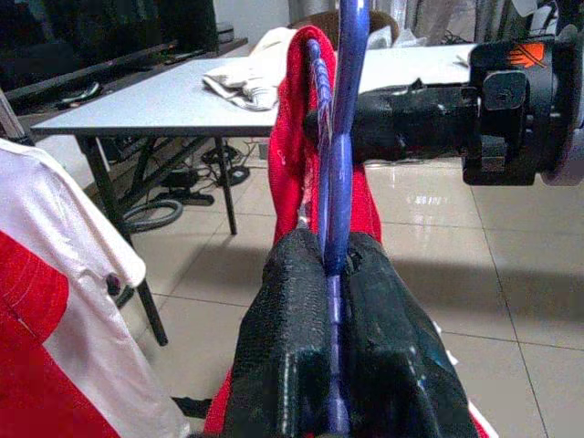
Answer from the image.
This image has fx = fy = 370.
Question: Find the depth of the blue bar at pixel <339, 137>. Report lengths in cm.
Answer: approx. 7.4 centimetres

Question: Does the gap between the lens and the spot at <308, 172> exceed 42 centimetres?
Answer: no

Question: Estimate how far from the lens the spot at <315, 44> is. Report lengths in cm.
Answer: approx. 17.4 centimetres

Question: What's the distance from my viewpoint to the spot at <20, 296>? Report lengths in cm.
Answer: approx. 40.6 centimetres

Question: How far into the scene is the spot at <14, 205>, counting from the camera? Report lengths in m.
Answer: approx. 0.457 metres

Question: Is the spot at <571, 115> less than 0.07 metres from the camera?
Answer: no

